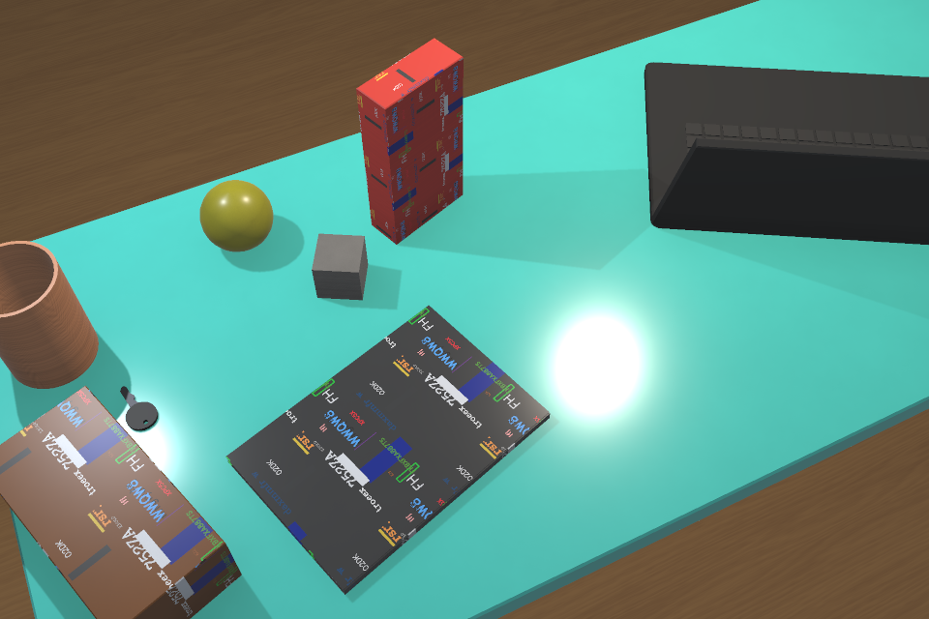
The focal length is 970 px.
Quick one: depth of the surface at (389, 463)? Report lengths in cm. 78.4 centimeters.
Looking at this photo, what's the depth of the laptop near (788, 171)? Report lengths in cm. 76.4 centimeters from the camera.
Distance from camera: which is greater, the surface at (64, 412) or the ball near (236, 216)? I'd go with the ball near (236, 216).
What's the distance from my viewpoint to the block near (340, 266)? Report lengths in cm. It's about 85.9 centimeters away.
